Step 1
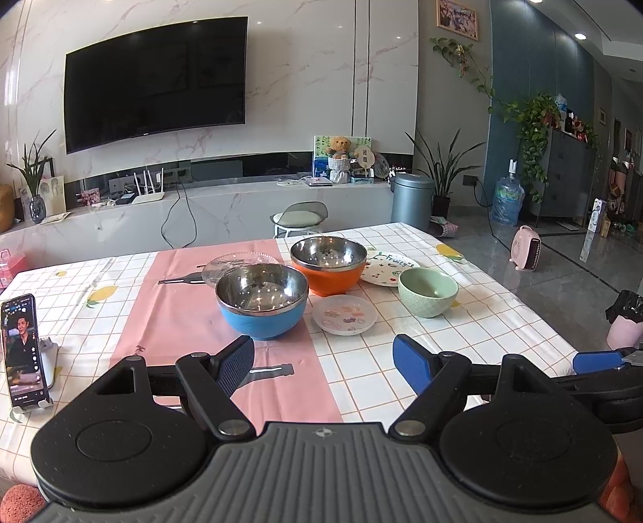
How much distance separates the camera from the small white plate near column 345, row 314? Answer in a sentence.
Seen from the camera, the small white plate near column 345, row 314 lies at a depth of 17.8 in.
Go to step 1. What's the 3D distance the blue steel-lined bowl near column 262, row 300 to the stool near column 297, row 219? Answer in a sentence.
The segment joining the blue steel-lined bowl near column 262, row 300 and the stool near column 297, row 219 has a length of 42.3 in.
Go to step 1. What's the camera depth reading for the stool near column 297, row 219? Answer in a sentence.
In camera coordinates, the stool near column 297, row 219 has a depth of 57.0 in.
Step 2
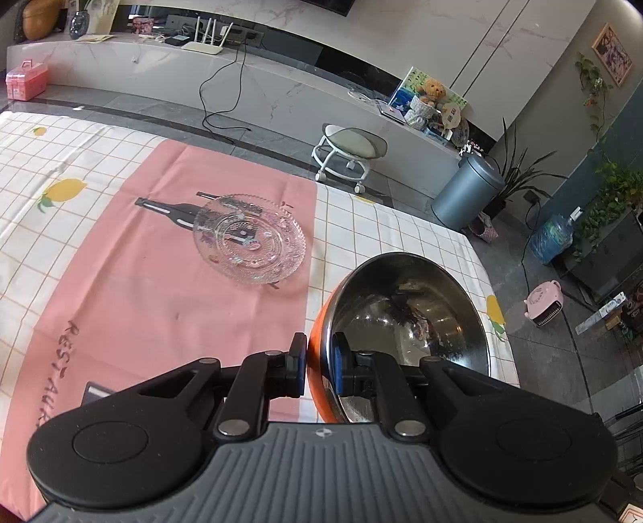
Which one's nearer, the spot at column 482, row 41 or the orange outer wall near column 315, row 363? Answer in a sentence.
Between the spot at column 482, row 41 and the orange outer wall near column 315, row 363, the lens is nearest to the orange outer wall near column 315, row 363.
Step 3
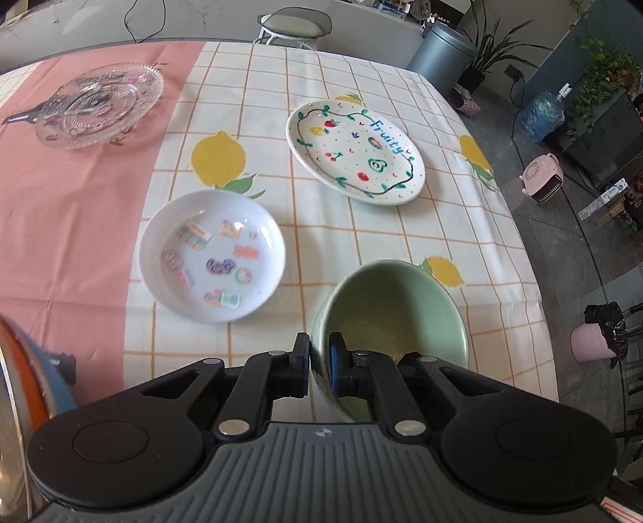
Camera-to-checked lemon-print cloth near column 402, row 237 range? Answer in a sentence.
The estimated depth of the checked lemon-print cloth near column 402, row 237 from the camera is 10.0 in.
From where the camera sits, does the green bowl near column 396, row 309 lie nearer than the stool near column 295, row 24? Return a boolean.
true
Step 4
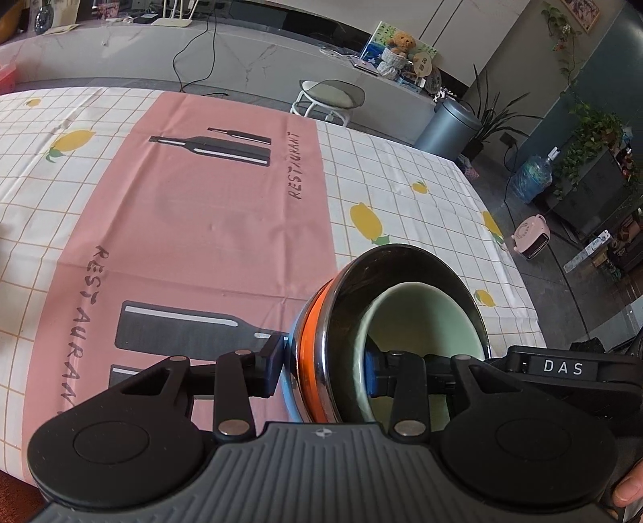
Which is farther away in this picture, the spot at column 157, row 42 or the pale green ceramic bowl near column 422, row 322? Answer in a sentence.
Of the spot at column 157, row 42 and the pale green ceramic bowl near column 422, row 322, the more distant from the viewpoint is the spot at column 157, row 42.
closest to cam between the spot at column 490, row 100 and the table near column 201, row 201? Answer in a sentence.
Between the spot at column 490, row 100 and the table near column 201, row 201, the one closer to the camera is the table near column 201, row 201.
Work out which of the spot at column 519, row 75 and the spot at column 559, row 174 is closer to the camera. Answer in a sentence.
Comparing the spot at column 519, row 75 and the spot at column 559, row 174, the smaller distance from the camera belongs to the spot at column 519, row 75.
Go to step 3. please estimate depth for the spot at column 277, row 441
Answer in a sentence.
The estimated depth of the spot at column 277, row 441 from the camera is 2.2 in.
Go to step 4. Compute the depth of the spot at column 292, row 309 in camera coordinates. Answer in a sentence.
The distance from the camera to the spot at column 292, row 309 is 11.0 in.
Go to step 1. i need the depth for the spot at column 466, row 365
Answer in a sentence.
The estimated depth of the spot at column 466, row 365 from the camera is 3.5 in.
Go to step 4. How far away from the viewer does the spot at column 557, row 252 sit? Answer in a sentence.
The spot at column 557, row 252 is at a depth of 72.5 in.
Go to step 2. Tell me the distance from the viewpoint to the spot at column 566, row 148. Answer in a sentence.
In camera coordinates, the spot at column 566, row 148 has a depth of 57.9 in.
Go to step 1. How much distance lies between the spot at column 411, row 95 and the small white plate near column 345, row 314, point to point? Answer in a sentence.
The real-world distance between the spot at column 411, row 95 and the small white plate near column 345, row 314 is approximately 76.4 in.
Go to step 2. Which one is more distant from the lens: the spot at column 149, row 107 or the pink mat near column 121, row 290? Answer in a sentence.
From the camera's viewpoint, the farther of the spot at column 149, row 107 and the pink mat near column 121, row 290 is the spot at column 149, row 107.
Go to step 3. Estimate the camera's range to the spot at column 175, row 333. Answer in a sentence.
The spot at column 175, row 333 has a depth from the camera of 6.5 in.
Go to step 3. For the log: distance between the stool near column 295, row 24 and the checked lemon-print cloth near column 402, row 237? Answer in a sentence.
A string stretched from the stool near column 295, row 24 to the checked lemon-print cloth near column 402, row 237 would measure 42.0 in.
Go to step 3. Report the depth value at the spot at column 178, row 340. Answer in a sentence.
Along the camera's viewing axis, the spot at column 178, row 340 is 6.5 in out.
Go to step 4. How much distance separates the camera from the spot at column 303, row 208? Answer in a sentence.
The estimated depth of the spot at column 303, row 208 from the camera is 14.3 in.
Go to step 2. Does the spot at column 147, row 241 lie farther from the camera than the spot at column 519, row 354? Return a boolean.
false
